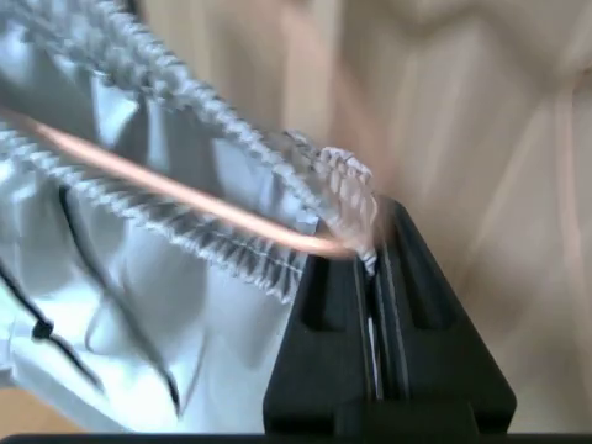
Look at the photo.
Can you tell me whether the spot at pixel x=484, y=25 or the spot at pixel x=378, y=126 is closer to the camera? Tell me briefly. The spot at pixel x=484, y=25 is closer to the camera.
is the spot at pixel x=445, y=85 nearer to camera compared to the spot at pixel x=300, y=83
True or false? true
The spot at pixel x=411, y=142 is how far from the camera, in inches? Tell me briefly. 21.8 inches.
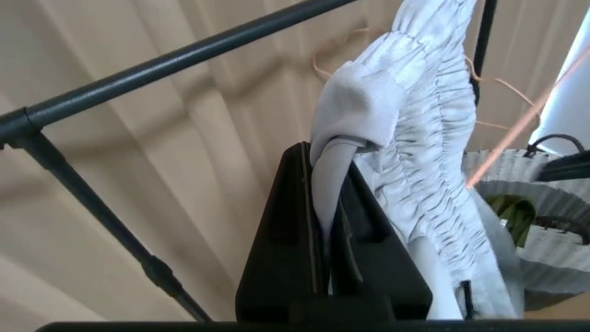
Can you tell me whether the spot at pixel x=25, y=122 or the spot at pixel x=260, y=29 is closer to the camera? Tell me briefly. The spot at pixel x=25, y=122 is closer to the camera.
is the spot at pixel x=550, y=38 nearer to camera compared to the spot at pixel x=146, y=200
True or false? false
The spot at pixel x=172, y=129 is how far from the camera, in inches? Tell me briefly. 24.0 inches.
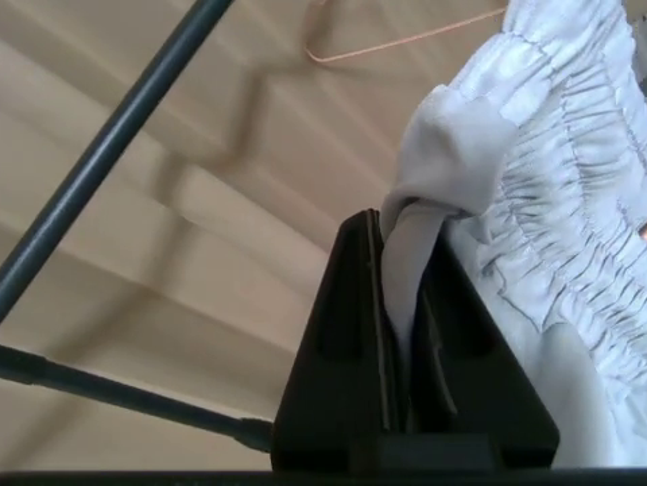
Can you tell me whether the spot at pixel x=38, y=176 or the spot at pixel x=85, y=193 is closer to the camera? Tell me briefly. The spot at pixel x=85, y=193 is closer to the camera.
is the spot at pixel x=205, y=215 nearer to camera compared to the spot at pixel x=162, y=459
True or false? true
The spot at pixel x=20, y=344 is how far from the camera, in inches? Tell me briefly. 19.9 inches.
